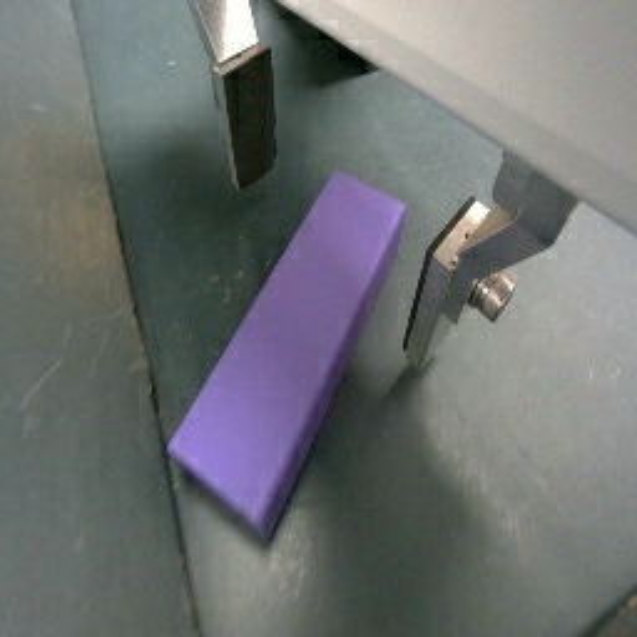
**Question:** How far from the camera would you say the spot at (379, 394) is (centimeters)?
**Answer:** roughly 13.7 centimeters

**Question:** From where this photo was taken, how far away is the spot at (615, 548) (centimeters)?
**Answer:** roughly 11.5 centimeters

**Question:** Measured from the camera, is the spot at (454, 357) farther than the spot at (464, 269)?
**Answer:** yep

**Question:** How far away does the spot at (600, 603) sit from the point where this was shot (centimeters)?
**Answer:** roughly 10.9 centimeters

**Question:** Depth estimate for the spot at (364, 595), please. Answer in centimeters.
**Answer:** roughly 11.1 centimeters

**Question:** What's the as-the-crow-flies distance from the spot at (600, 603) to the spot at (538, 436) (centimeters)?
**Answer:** roughly 3.7 centimeters

